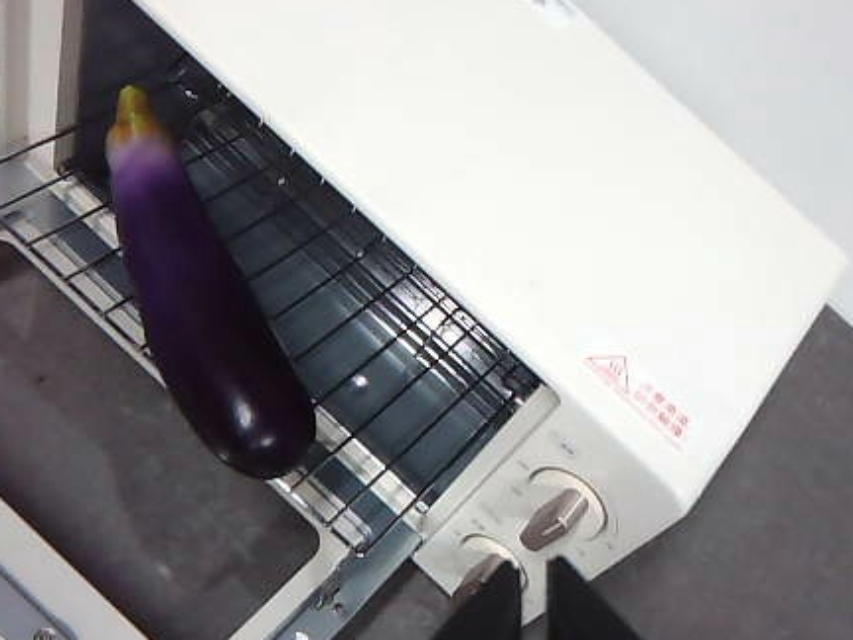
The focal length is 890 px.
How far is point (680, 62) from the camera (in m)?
0.716
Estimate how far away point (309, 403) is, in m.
0.384
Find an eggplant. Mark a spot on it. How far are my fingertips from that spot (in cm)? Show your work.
Where the fingertips would meet: at (536, 586), depth ≈ 12.3 cm
Eggplant: at (230, 376), depth ≈ 36.0 cm
Forward = object depth − fingertip depth = 36.0 − 12.3 = 23.7 cm
Right of the fingertips ≈ -12.2 cm
Down from the fingertips ≈ -2.8 cm
Straight-line distance = √(forward² + right² + down²) = √(23.7² + (-12.2)² + (-2.8)²) = 26.8 cm
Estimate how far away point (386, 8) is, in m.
0.390
